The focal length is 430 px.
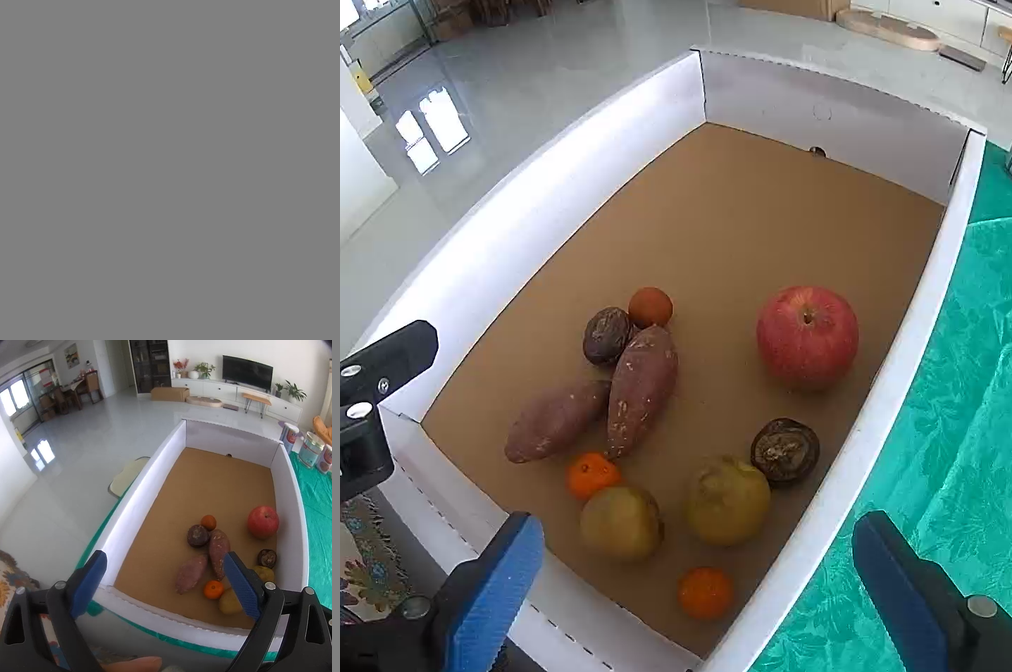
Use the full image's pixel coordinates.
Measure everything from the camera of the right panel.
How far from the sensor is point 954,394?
268 millimetres

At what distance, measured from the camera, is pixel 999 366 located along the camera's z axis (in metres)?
0.273

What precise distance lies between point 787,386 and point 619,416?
0.356 ft

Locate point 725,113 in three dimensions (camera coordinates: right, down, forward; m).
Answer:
(0.052, -0.255, 0.447)

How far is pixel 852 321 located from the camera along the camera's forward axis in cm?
25.2

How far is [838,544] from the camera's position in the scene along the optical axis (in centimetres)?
23.1

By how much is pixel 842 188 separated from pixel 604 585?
394 mm

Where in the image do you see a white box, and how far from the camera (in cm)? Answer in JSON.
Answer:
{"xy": [913, 307], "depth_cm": 19.9}

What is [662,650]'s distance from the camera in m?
0.190

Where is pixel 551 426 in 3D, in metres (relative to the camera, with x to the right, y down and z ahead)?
(-0.080, 0.056, 0.264)

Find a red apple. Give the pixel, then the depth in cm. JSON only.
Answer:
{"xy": [806, 336], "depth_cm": 24.8}

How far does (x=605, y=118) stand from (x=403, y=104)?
330.5 centimetres

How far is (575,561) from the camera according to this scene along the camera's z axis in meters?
0.244

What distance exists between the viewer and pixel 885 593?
79mm

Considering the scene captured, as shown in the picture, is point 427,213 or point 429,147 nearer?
point 427,213

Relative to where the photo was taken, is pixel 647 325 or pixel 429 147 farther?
pixel 429 147

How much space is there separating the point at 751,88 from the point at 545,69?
2.232 meters

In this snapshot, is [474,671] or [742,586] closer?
[474,671]

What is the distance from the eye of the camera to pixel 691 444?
27.5 centimetres
